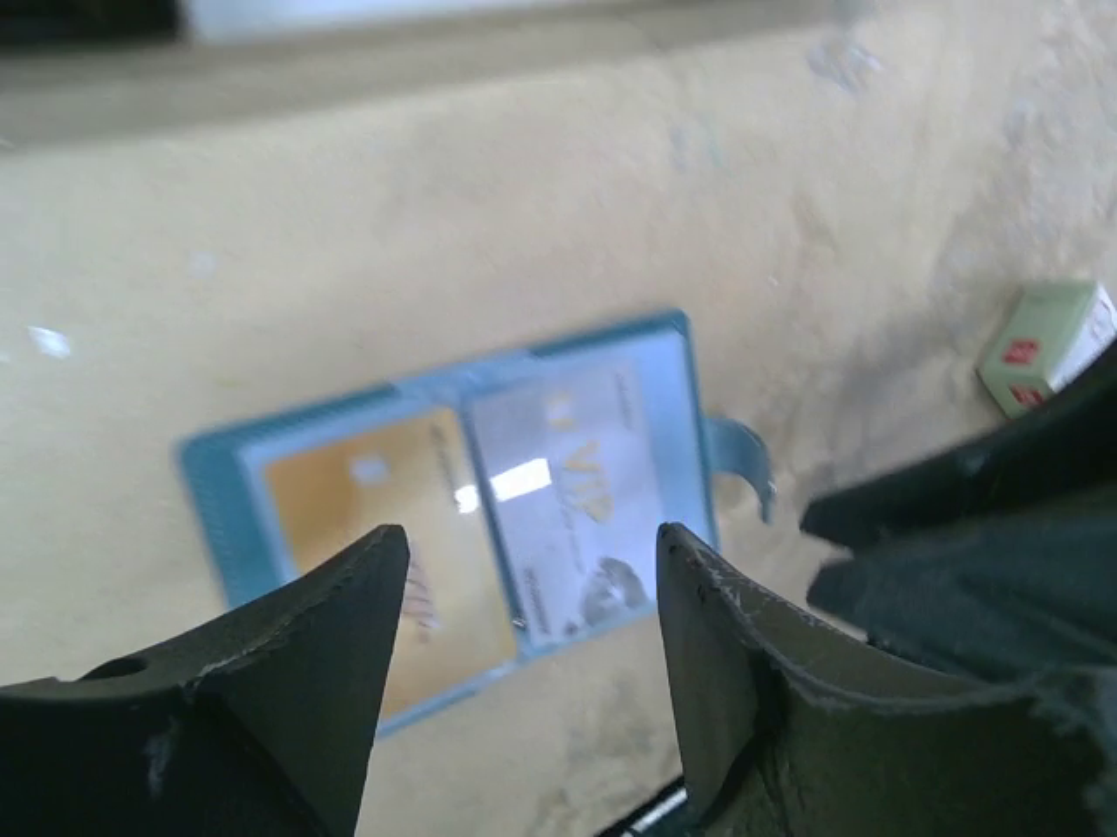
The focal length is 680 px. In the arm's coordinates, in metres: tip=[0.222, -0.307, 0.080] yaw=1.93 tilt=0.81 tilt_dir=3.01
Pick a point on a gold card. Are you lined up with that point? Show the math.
Gold card: pixel (405, 471)
Going straight down, the gripper lands at: (448, 483)
Gap right in the image ≈ -0.012 m
Gap up in the image ≈ 0.005 m
Image right, in the arm's axes = (cos(yaw), sin(yaw)) = (cos(1.93), sin(1.93)) = (-0.352, 0.936)
Image up, in the arm's axes = (-sin(yaw), cos(yaw)) = (-0.936, -0.352)
Move = gap right × image right + gap up × image up = -0.012 × (-0.352, 0.936) + 0.005 × (-0.936, -0.352) = (0.000, -0.013) m
New position = tip + move = (0.222, -0.307) + (0.000, -0.013) = (0.222, -0.320) m
Distance to move = √(0.000² + (-0.013)²) = 0.013 m
Lined up (within 0.02 m)? 0.013 < 0.02, so yes
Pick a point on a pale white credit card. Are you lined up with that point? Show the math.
Pale white credit card: pixel (568, 466)
Going straight down, the gripper lands at: (448, 483)
Gap right in the image ≈ 0.038 m
Gap up in the image ≈ 0.002 m
Image right, in the arm's axes = (cos(yaw), sin(yaw)) = (cos(1.93), sin(1.93)) = (-0.352, 0.936)
Image up, in the arm's axes = (-sin(yaw), cos(yaw)) = (-0.936, -0.352)
Move = gap right × image right + gap up × image up = 0.038 × (-0.352, 0.936) + 0.002 × (-0.936, -0.352) = (-0.015, 0.035) m
New position = tip + move = (0.222, -0.307) + (-0.015, 0.035) = (0.207, -0.272) m
Distance to move = √((-0.015)² + 0.035²) = 0.038 m
Lined up (within 0.02 m)? 0.038 ≥ 0.02, so no
